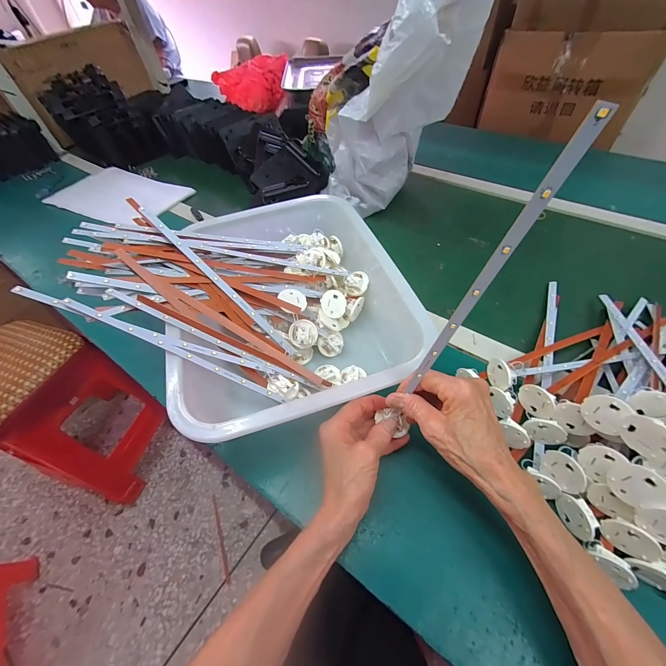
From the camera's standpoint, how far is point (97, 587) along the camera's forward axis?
890 millimetres

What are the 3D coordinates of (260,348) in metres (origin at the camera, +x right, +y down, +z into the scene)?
(-0.093, 0.020, 0.384)

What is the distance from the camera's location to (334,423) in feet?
0.999

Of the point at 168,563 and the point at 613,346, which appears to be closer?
the point at 613,346

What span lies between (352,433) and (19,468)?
148.0cm

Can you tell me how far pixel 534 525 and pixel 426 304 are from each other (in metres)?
0.332

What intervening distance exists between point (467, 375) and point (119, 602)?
1.172 metres

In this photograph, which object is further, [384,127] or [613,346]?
[384,127]

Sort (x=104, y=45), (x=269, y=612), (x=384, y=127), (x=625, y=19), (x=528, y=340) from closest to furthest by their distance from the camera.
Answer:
(x=269, y=612), (x=528, y=340), (x=384, y=127), (x=104, y=45), (x=625, y=19)

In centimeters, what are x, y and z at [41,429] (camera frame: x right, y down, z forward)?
(-71.9, 23.7, 74.0)

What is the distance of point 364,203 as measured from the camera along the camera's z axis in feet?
2.027

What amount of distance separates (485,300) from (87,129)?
1066 mm

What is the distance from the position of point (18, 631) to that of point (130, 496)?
1.293 ft

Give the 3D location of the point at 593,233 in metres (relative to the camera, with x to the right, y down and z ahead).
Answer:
(0.508, -0.194, 0.586)

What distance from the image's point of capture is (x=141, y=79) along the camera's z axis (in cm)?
111.9

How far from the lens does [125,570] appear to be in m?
0.907

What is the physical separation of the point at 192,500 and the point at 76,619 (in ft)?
1.267

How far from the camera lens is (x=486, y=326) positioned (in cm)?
45.6

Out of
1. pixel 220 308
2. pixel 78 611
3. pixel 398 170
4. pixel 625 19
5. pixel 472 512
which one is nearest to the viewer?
pixel 472 512

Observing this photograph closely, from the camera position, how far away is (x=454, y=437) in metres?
0.247

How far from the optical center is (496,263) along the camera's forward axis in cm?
18.1

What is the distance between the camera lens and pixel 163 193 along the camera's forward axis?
745 millimetres

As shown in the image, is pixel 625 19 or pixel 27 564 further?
pixel 625 19
